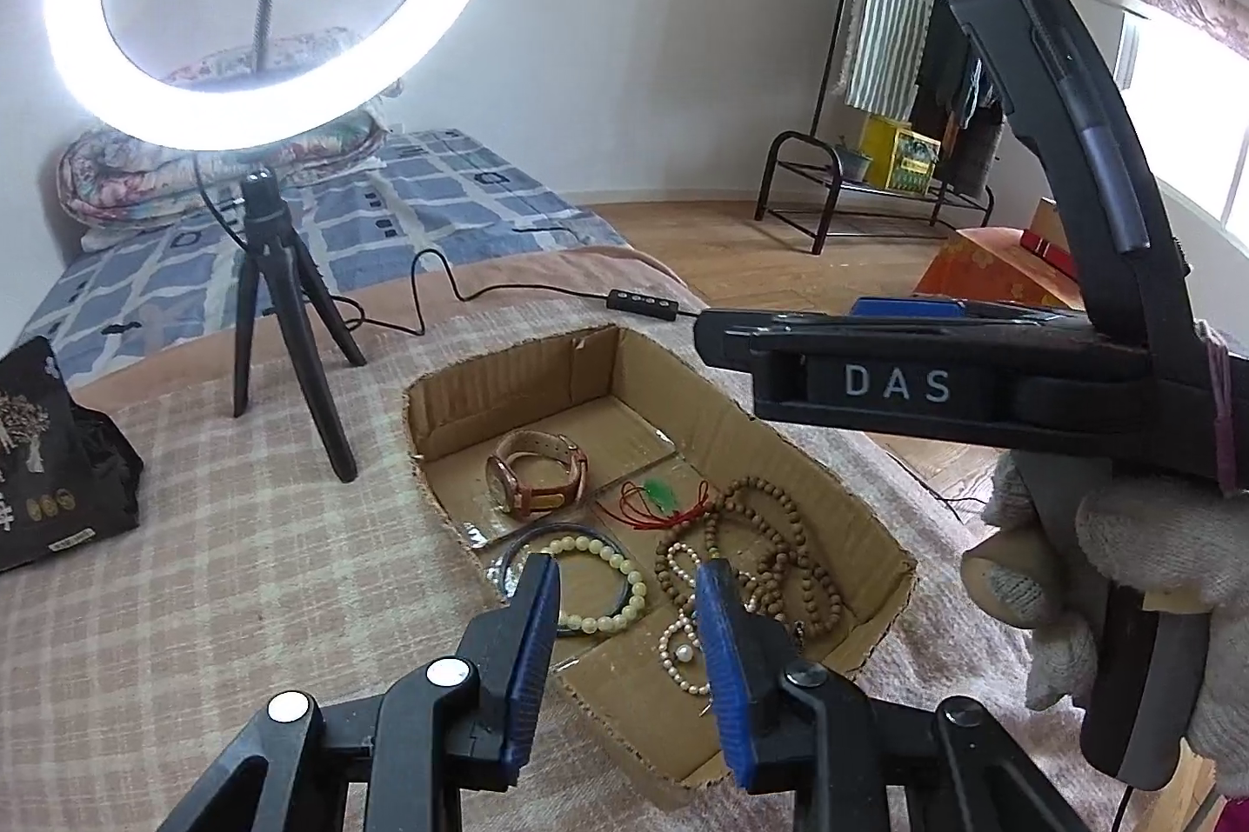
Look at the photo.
Between the black tripod and the cardboard box at pixel (644, 418), the greater distance from the camera belongs to the cardboard box.
Measured from the camera, the watch is twenty-nine centimetres away.
The watch is roughly six centimetres across.
